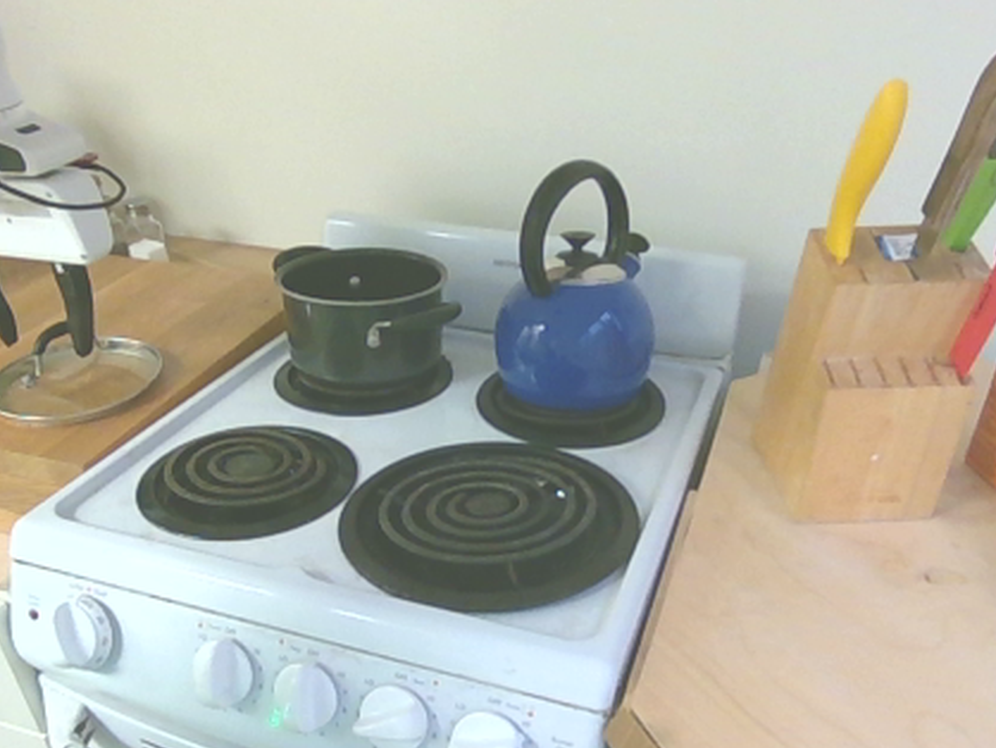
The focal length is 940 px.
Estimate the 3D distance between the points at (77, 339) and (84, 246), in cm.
10.6
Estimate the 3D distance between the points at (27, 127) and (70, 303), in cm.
14.9
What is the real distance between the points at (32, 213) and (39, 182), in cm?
4.2
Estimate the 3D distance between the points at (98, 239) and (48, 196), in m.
0.05
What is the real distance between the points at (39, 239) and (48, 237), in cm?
1.2
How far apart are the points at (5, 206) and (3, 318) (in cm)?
12.9
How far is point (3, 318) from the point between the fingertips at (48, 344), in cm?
4.8
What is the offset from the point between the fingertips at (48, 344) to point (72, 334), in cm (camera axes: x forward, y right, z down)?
-3.4, 3.8, -0.3
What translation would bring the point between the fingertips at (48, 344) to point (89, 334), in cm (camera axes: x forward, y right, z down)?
-1.9, 4.7, -0.6
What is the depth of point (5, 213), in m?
0.81
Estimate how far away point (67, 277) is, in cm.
83.1
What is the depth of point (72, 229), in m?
0.79
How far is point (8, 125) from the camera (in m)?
0.77
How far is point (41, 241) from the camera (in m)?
0.81
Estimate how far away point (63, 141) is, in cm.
77.3
